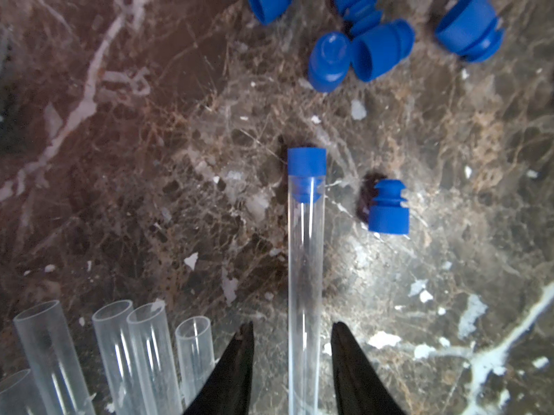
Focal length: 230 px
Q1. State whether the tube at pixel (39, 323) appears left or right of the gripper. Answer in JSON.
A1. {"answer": "left"}

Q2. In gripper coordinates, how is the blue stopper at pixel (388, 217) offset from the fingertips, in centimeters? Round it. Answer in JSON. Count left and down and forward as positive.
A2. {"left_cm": -4, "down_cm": -4, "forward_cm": 2}

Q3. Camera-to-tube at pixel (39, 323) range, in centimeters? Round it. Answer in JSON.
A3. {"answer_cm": 11}

